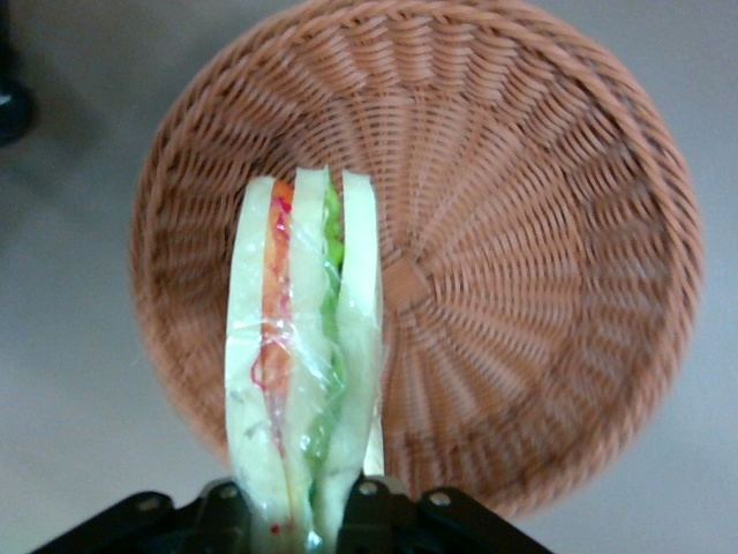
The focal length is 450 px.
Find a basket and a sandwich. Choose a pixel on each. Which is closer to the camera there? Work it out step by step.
Basket: at (542, 236), depth ~ 25.1 cm
Sandwich: at (303, 326), depth ~ 12.4 cm
Comparison: 12.4 < 25.1
Answer: sandwich
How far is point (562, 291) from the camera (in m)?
0.259
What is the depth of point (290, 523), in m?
0.113
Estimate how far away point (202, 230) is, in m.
0.262
